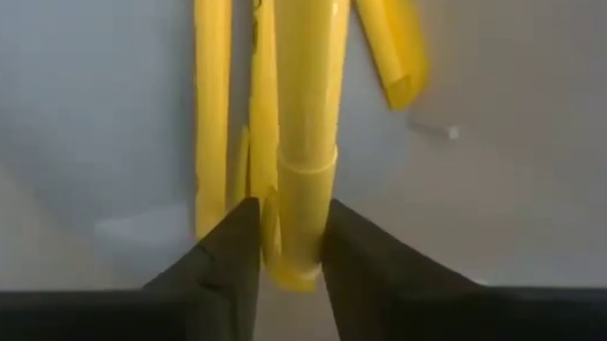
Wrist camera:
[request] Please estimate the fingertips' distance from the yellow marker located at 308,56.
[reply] It measures 5.7 cm.
